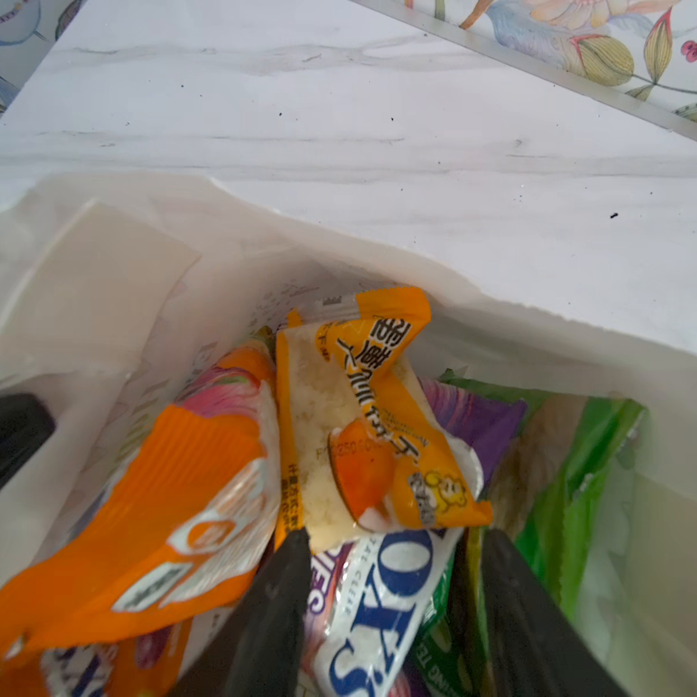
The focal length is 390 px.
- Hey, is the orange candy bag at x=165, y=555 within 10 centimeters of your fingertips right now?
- Yes.
